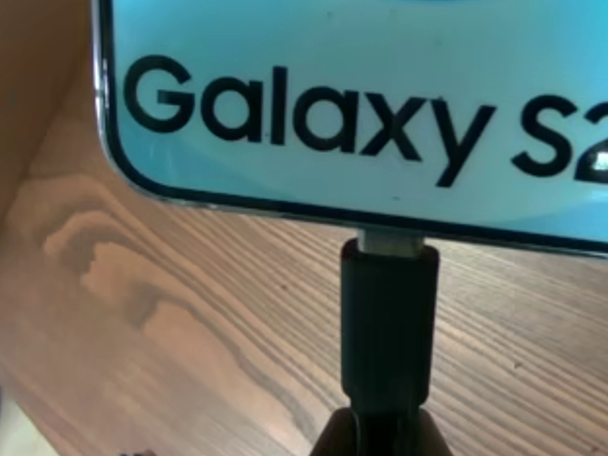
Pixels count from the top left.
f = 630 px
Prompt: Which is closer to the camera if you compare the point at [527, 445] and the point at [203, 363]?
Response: Of the point at [527, 445] and the point at [203, 363], the one in front from the camera's view is the point at [527, 445].

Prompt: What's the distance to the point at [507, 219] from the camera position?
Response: In camera coordinates, the point at [507, 219] has a depth of 7.3cm.

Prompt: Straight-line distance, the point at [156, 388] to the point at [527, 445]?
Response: Straight-line distance, the point at [156, 388] to the point at [527, 445]: 32.7cm.

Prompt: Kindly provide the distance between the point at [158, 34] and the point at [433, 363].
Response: The distance from the point at [158, 34] to the point at [433, 363] is 38.1cm.

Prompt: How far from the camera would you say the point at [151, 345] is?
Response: The camera sees the point at [151, 345] at a depth of 58.6cm.

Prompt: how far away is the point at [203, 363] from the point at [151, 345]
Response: Taking depth into account, the point at [151, 345] and the point at [203, 363] are 7.1cm apart.

